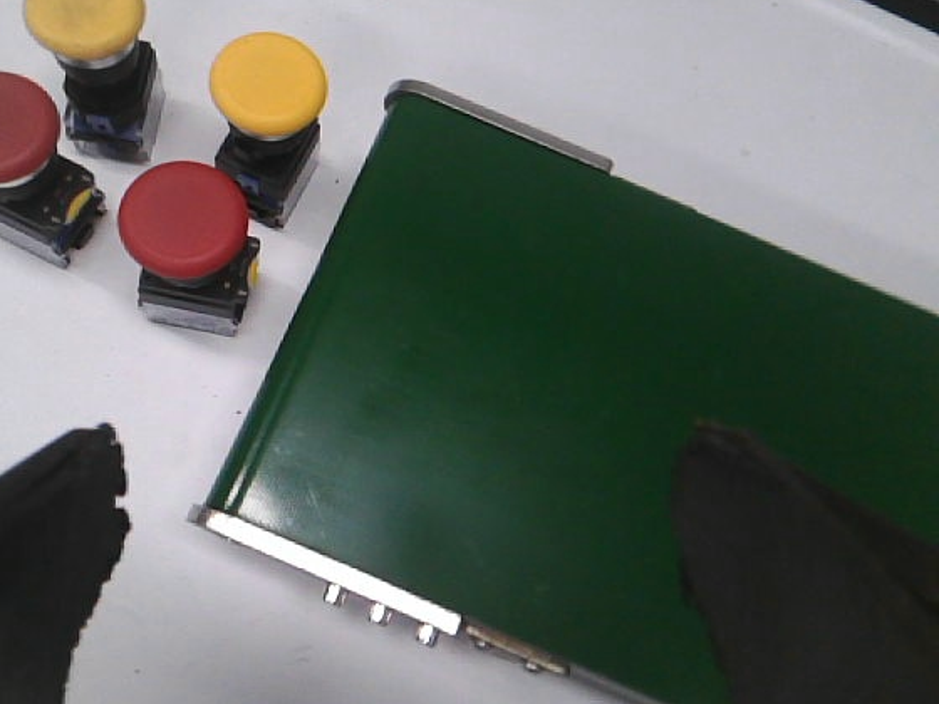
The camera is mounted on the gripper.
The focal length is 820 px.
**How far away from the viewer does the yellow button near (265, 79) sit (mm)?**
Estimated at 270 mm.

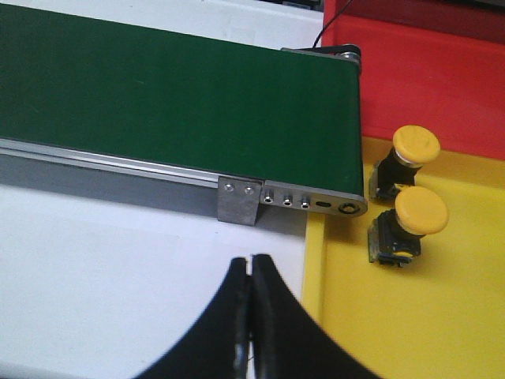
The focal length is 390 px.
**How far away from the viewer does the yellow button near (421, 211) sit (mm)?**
Estimated at 276 mm.

